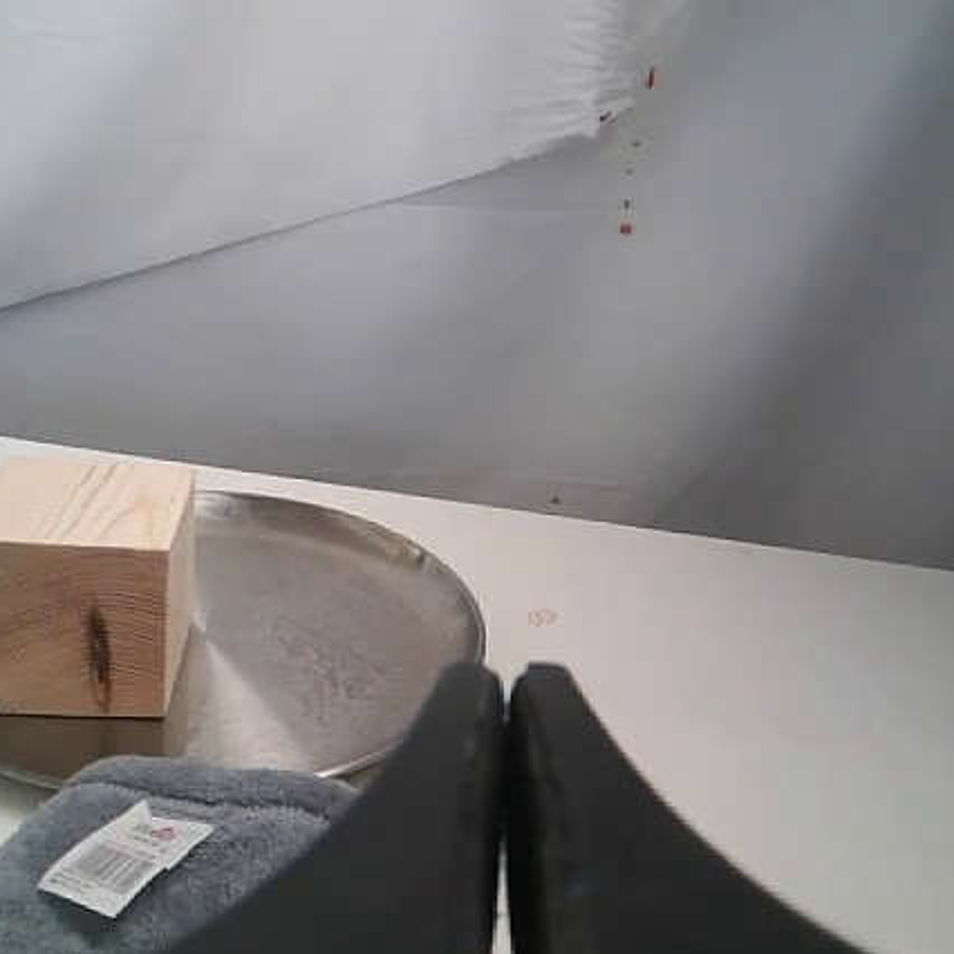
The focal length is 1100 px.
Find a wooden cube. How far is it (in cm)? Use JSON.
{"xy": [72, 554], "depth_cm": 43.2}
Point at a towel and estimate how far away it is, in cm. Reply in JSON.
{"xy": [16, 950], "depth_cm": 29.1}
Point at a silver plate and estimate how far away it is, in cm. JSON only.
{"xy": [330, 621], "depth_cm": 55.6}
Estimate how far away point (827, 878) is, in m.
0.44
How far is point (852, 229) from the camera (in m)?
0.96
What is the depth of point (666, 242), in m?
0.97
